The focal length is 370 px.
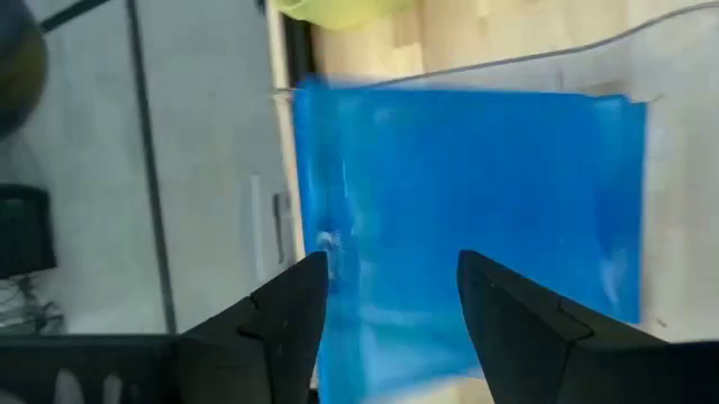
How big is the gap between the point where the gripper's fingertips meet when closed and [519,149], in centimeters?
13.4

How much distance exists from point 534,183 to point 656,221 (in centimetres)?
9.5

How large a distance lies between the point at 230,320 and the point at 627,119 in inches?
10.18

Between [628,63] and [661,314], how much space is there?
6.47 inches

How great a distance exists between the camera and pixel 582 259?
0.221 metres

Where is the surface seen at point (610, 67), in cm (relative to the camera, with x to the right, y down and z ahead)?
(16.4, -9.1, 23.7)

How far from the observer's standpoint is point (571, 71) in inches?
9.72

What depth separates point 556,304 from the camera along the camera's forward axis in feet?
0.230

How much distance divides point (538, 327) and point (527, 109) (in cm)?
17.5

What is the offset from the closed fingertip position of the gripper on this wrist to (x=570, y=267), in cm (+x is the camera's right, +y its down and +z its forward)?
(11.5, 1.8, 10.8)

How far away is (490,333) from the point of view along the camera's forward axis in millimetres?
84

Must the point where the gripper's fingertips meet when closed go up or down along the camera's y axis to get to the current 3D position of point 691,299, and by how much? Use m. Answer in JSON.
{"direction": "down", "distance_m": 0.040}

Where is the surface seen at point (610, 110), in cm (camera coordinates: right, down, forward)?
(15.6, -6.0, 22.6)

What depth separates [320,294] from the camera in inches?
3.69

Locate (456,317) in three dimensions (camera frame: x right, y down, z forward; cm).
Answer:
(4.8, 5.6, 18.3)

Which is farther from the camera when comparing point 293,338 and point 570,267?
point 570,267

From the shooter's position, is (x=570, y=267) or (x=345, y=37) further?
(x=345, y=37)

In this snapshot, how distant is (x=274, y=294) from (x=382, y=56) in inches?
10.73

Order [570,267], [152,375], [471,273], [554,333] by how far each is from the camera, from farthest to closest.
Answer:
[570,267]
[471,273]
[554,333]
[152,375]

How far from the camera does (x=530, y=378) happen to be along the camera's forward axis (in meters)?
0.068

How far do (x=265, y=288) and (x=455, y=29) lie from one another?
0.269 meters

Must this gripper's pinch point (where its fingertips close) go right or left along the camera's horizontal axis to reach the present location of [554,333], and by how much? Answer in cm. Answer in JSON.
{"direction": "right", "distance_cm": 2.2}

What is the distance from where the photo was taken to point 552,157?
21.4 centimetres

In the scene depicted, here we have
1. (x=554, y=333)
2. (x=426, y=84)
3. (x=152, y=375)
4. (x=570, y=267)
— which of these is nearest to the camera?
(x=152, y=375)

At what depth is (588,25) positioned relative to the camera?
242mm

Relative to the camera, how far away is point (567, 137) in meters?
0.218
